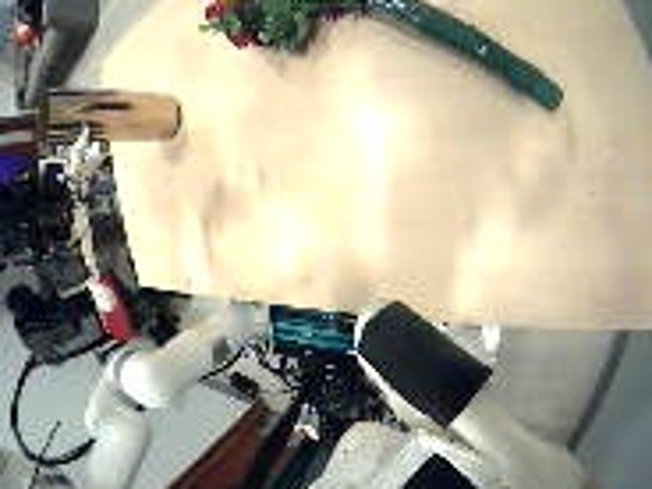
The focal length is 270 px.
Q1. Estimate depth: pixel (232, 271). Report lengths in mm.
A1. About 544 millimeters from the camera.

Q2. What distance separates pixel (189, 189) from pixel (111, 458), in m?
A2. Just about 0.561 meters.

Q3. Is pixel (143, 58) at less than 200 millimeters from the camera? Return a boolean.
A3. false

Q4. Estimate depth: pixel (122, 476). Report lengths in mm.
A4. I'd estimate 265 millimeters.

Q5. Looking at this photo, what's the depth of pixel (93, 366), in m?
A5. It's 1.500 meters away.

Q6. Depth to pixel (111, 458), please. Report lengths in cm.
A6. Roughly 26.8 centimeters from the viewpoint.

